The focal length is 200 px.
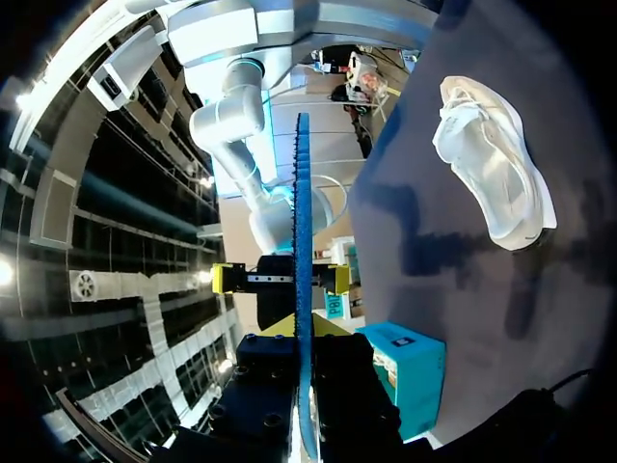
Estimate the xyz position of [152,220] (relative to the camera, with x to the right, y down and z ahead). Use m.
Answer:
(-3.014, -0.309, 3.155)

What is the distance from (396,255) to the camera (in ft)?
2.019

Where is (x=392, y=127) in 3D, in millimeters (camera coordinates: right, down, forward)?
(257, -324, 509)

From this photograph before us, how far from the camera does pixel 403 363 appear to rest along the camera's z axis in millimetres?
340

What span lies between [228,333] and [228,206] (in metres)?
4.821

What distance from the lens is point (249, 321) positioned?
91.90 inches

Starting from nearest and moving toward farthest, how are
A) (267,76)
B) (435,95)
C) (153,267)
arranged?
1. (435,95)
2. (267,76)
3. (153,267)

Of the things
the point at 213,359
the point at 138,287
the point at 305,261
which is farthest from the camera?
the point at 213,359

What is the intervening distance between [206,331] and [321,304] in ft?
14.224

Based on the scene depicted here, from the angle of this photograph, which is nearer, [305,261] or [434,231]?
[305,261]

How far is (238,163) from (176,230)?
4469 mm

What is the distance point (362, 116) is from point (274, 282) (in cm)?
281.9

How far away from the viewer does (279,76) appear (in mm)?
531

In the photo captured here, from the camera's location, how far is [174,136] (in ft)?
10.753

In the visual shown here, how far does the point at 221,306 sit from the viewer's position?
5.333m

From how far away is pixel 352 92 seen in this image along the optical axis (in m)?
1.954

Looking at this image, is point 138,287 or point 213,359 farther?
point 213,359

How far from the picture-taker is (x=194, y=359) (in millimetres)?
3812

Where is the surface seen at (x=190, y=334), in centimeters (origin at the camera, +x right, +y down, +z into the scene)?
(-278.1, 233.9, 388.9)

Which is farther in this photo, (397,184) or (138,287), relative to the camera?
(138,287)

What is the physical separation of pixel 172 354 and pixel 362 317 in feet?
13.308

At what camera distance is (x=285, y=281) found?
24.0 centimetres

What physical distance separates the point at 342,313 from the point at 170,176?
4.251 metres
